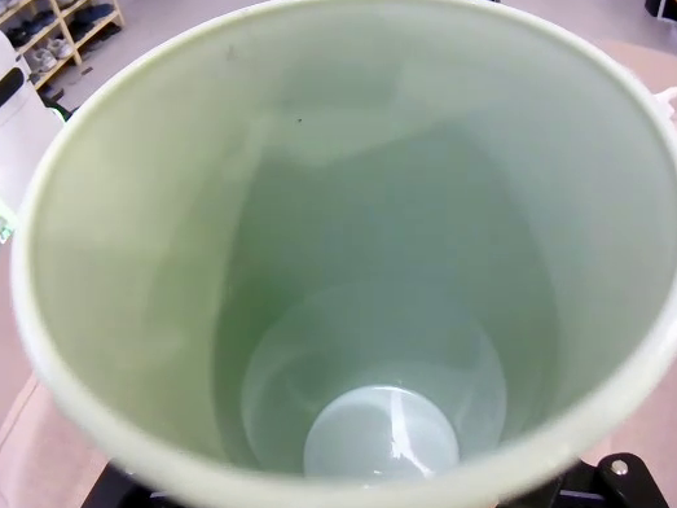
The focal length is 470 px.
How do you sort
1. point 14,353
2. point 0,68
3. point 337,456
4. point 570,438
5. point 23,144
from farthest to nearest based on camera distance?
point 23,144, point 0,68, point 14,353, point 337,456, point 570,438

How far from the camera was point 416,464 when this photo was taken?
0.504 feet

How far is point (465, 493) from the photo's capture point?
48 mm

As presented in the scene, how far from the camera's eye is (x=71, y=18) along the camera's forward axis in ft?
7.994

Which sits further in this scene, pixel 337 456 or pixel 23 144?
pixel 23 144

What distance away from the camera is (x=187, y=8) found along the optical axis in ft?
8.830

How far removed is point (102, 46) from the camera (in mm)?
2575

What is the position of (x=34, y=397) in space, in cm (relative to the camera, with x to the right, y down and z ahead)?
(-17.3, 7.9, 21.8)

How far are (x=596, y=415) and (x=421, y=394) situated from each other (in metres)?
0.124

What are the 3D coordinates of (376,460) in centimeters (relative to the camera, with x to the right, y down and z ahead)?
(1.3, 7.4, 15.7)

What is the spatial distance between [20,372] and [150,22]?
306.2 centimetres

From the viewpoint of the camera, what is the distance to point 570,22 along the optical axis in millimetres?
2050

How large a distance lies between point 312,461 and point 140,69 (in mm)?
139

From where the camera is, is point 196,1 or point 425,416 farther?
point 196,1

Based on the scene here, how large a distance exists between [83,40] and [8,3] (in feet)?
1.968

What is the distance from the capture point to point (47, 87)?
2381 millimetres

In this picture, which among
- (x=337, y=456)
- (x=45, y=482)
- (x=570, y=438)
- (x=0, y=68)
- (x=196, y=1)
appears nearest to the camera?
(x=570, y=438)

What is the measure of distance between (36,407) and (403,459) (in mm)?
200

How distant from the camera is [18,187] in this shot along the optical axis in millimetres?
448

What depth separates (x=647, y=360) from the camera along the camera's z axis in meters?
0.050

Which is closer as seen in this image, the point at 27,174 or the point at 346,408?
the point at 346,408

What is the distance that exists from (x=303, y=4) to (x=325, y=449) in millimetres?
144

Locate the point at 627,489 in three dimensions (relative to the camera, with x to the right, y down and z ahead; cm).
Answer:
(5.9, 4.9, 7.5)
